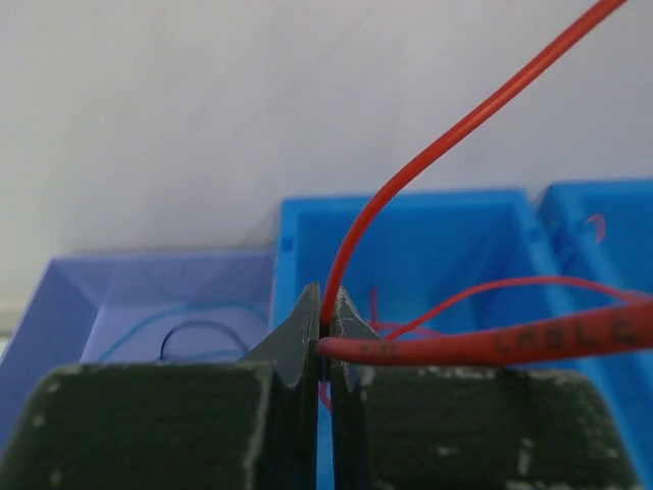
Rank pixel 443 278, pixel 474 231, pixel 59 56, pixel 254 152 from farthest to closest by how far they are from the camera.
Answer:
pixel 443 278
pixel 474 231
pixel 254 152
pixel 59 56

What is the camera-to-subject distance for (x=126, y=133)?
0.682 ft

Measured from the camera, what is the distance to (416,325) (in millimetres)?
293

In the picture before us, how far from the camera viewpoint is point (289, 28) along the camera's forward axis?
0.17 metres

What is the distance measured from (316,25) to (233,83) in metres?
0.05

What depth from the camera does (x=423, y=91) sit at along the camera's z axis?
194 millimetres

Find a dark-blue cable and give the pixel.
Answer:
[200, 324]

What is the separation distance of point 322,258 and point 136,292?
155 millimetres

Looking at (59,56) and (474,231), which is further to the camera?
(474,231)

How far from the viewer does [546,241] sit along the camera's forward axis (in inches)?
8.65

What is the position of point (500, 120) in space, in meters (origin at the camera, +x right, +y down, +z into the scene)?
(0.090, -0.067, 0.210)

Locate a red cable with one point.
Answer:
[408,179]

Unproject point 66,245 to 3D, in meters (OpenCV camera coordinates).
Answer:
(-0.187, -0.002, 0.280)

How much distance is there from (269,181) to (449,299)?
0.540ft

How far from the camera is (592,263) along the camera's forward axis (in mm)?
208

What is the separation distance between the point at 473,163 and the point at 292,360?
19.1 cm

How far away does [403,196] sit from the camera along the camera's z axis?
0.24 meters

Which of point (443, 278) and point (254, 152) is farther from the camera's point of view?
point (443, 278)

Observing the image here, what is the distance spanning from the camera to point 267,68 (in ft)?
0.60
